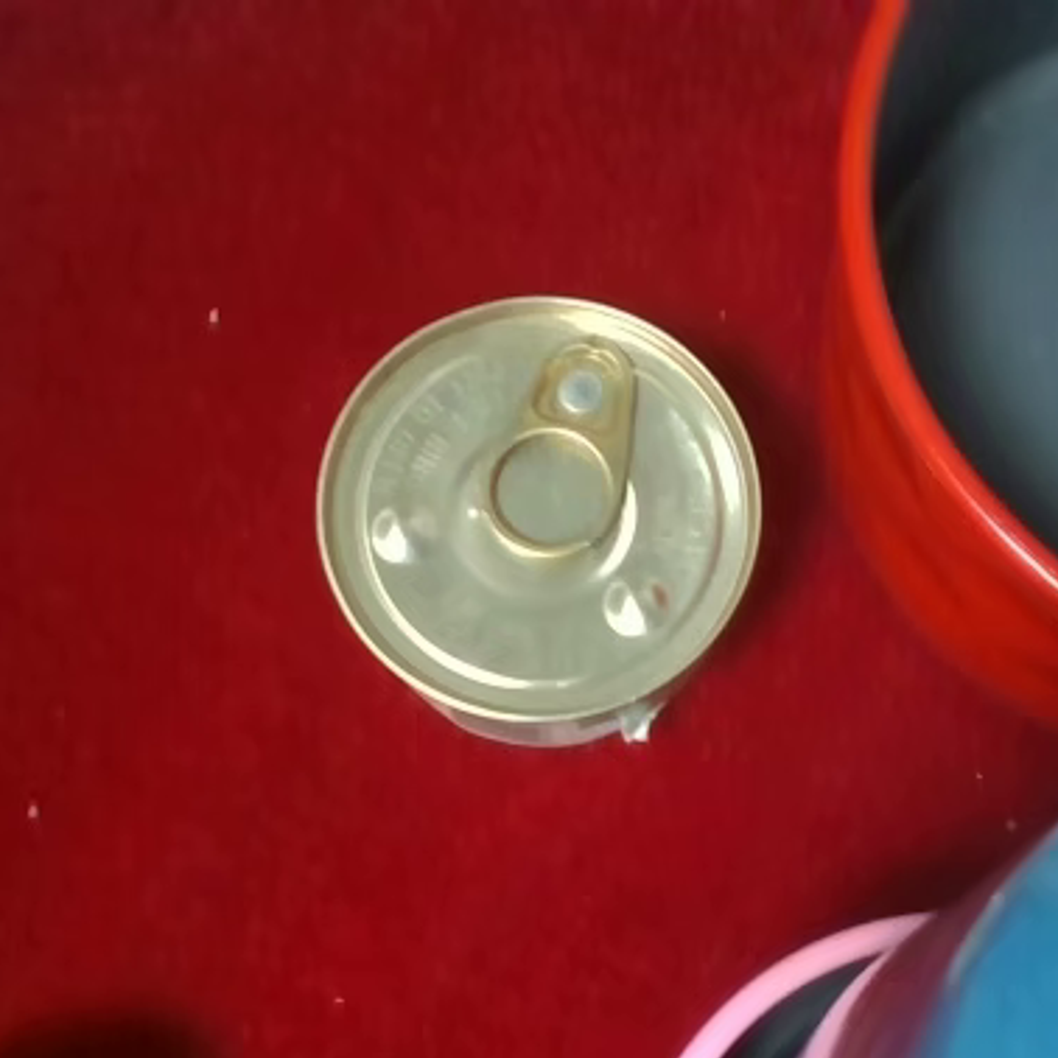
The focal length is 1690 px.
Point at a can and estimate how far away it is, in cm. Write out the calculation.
Pixel: (541, 510)
Opposite edges: (360, 383), (715, 638)
Apparent size = sqrt((715 - 360)^2 + (638 - 383)^2) = 437 px
Physical size ≈ 6.7 cm
Distance from the camera = focal length * physical size / apparent size = 1690 * 6.7 / 437 = 25.9 cm
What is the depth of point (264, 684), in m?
0.28
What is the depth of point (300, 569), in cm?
28.7
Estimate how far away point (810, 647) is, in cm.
28.4
